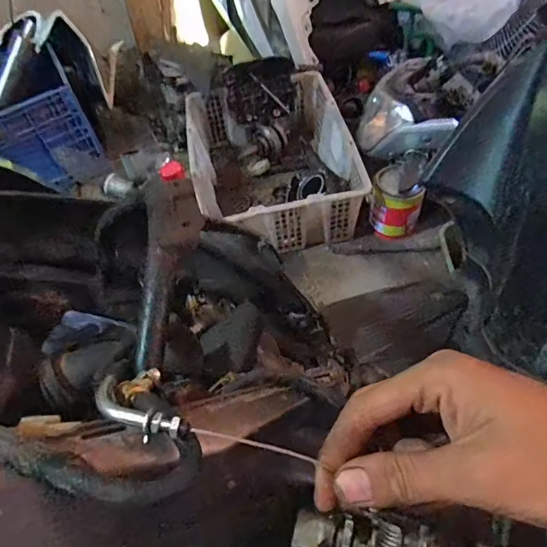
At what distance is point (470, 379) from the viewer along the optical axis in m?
0.204

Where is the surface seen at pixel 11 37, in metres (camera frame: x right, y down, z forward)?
(-0.692, -0.624, 1.176)

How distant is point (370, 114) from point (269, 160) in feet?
0.920

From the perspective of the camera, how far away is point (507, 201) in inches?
22.32

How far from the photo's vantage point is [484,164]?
1.995 feet

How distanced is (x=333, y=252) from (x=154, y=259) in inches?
29.52

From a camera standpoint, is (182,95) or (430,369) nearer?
(430,369)

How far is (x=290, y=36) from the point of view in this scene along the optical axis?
1113 millimetres

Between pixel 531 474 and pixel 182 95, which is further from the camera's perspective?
pixel 182 95

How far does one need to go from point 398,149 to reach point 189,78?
21.79 inches

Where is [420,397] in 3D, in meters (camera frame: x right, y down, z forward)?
(0.071, 0.060, 0.214)

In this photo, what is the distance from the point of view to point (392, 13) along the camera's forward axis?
1.172 m

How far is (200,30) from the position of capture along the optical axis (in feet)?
4.841

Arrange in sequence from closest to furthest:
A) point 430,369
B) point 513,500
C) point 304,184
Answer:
point 513,500, point 430,369, point 304,184

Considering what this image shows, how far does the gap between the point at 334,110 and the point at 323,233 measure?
0.303 meters

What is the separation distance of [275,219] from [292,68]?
1.503 feet

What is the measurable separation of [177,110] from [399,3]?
25.03 inches

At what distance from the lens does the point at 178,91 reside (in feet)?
3.780

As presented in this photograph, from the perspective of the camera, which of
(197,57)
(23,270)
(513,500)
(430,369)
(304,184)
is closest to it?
(513,500)

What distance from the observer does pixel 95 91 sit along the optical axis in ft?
4.204

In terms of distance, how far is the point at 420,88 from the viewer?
1117 millimetres

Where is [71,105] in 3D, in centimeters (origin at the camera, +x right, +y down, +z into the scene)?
(-50.3, -41.8, 110.6)

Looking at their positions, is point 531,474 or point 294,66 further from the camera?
point 294,66
